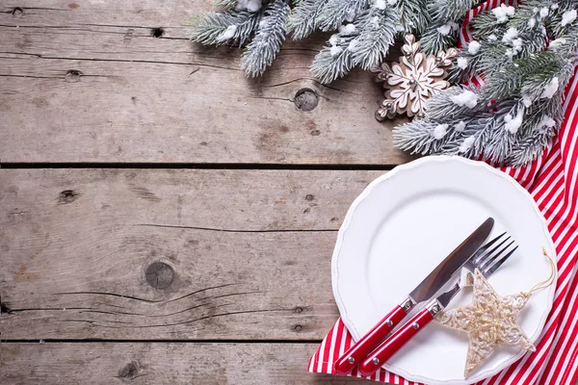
the carved snowflake at pixel (x=412, y=80) longest visible dimension = 10.7cm
camera range to the silver fork at pixel (x=437, y=304) = 90.9cm
breadth of the gold star ornament at pixel (x=487, y=321) = 10.0cm
the silver fork at pixel (x=437, y=304) actual length = 20.3cm
